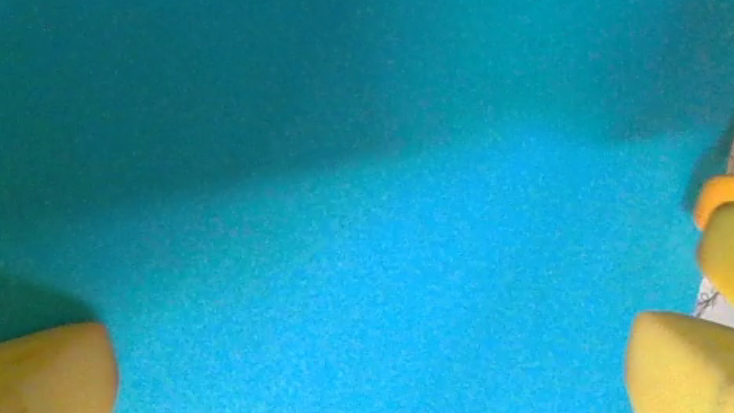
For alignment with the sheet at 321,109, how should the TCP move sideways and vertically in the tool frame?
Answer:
8 mm left, 29 mm up.
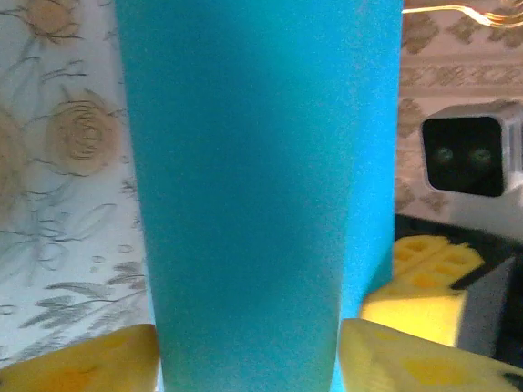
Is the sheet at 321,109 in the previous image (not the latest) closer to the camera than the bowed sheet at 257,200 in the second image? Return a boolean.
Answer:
False
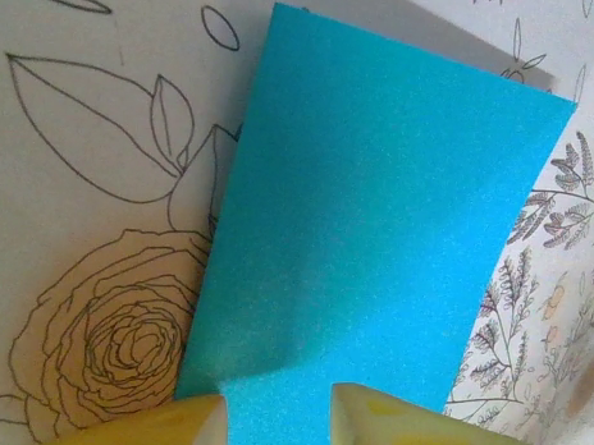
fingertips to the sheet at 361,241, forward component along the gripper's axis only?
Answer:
15 mm.
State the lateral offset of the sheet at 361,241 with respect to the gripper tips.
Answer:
17 mm right.
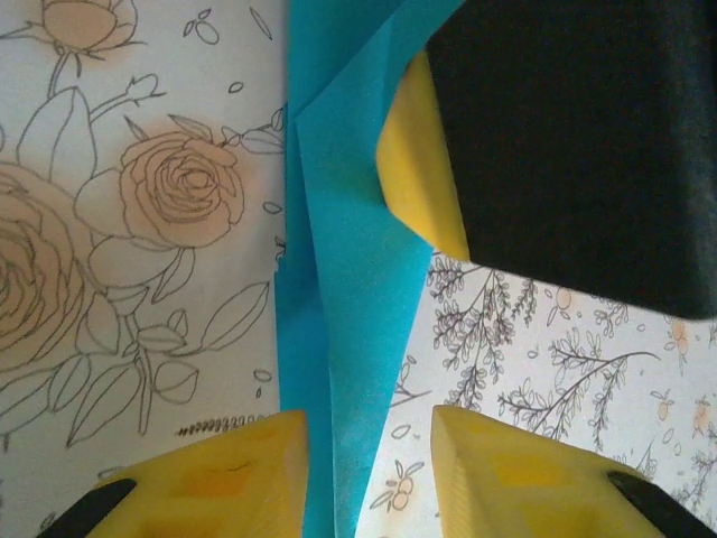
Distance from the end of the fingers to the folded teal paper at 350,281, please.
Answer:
36 mm.
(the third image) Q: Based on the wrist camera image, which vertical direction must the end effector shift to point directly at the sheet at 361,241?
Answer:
Up.
